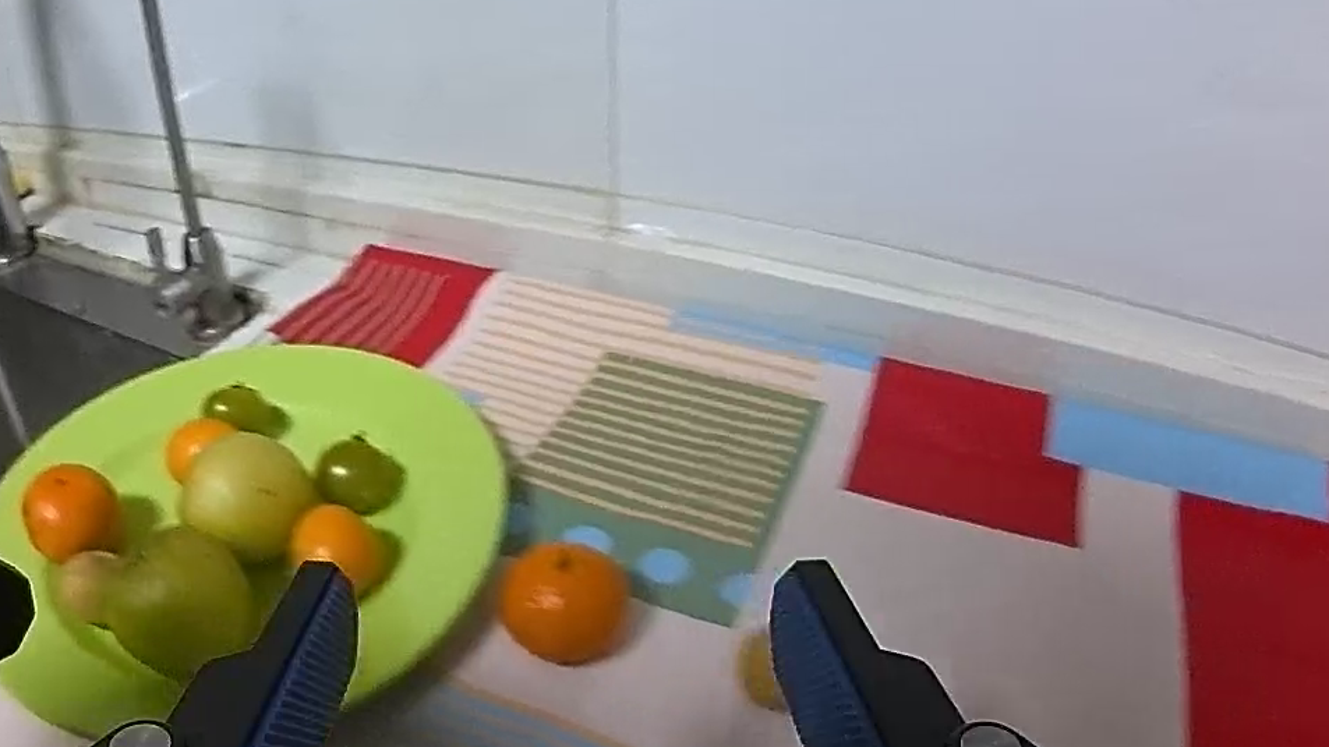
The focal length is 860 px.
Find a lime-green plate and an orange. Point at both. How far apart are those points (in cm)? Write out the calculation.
Lime-green plate: at (66, 672), depth ~ 24.1 cm
Orange: at (562, 595), depth ~ 25.7 cm
Gap in the image plane ~ 17.2 cm
Depth gap = 25.7 - 24.1 = 1.6 cm
Straight-line distance = sqrt(gap in the image plane**2 + depth gap**2) = sqrt(17.2**2 + 1.6**2) = 17.3 cm
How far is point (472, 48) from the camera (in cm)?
43.2
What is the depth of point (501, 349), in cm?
42.5
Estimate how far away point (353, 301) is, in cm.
45.7
